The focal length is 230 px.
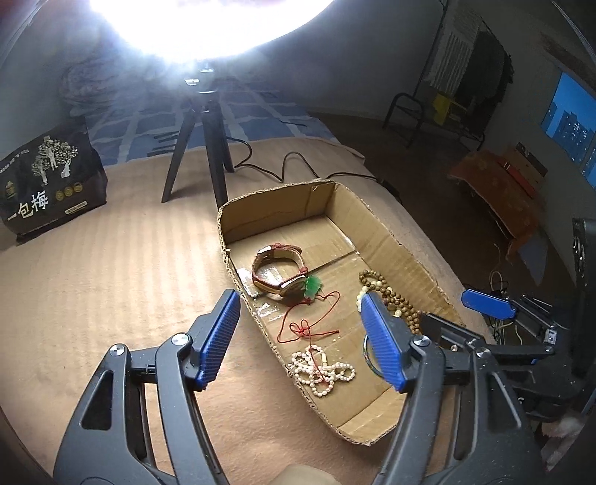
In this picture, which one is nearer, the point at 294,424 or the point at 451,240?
the point at 294,424

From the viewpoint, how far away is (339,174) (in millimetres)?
430

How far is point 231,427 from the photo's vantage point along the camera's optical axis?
0.144m

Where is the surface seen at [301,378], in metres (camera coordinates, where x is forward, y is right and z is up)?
(0.182, 0.003, -0.132)

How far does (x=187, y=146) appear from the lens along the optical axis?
1.404ft

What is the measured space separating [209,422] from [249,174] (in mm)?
361

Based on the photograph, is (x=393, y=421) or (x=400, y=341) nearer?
(x=400, y=341)

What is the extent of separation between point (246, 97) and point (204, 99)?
62.6 centimetres

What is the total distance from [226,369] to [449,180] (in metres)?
1.718

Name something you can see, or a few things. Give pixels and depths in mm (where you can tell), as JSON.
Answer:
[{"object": "red cord", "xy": [306, 327]}, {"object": "black printed bag", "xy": [48, 179]}, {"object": "white bead bracelet", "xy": [322, 369]}, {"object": "green pendant", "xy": [313, 285], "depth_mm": 255}, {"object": "black tripod", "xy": [215, 149], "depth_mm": 247}, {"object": "brown-strapped watch", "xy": [278, 269], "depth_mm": 259}]

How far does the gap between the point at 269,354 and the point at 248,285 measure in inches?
3.01

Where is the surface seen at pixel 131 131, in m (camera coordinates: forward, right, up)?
(0.451, -0.452, 0.281)

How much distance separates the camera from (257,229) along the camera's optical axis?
285 mm

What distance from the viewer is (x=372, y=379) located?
0.191 metres

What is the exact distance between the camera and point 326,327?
0.743 feet

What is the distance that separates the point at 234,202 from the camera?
239 millimetres

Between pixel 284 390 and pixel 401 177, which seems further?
pixel 401 177

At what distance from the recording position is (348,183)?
0.418m
